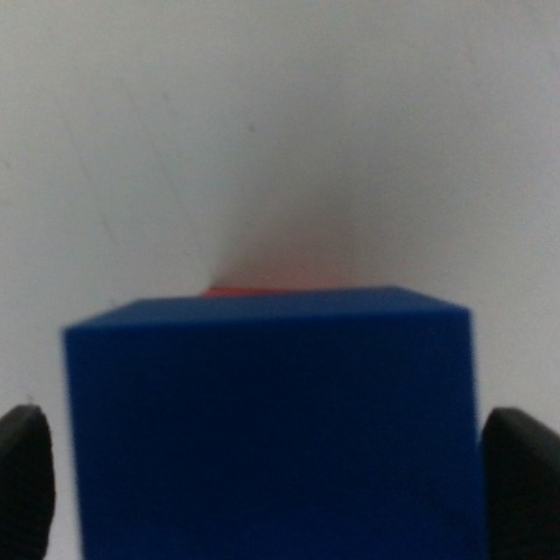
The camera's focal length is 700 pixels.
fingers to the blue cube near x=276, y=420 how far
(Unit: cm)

1.0

